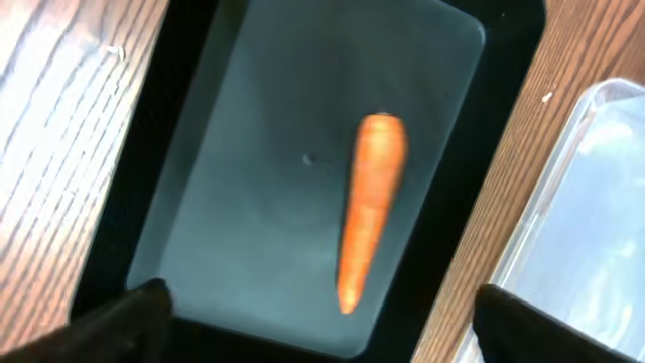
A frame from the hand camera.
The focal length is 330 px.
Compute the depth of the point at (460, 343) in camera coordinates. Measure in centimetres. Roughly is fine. 24 cm.
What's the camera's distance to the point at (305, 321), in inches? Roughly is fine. 9 in.
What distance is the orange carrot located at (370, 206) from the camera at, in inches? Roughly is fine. 8 in.
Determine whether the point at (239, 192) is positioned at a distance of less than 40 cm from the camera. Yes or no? Yes.
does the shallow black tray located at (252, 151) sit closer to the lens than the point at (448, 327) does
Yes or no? Yes.
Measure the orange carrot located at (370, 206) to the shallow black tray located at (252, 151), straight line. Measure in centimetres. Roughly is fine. 8 cm.
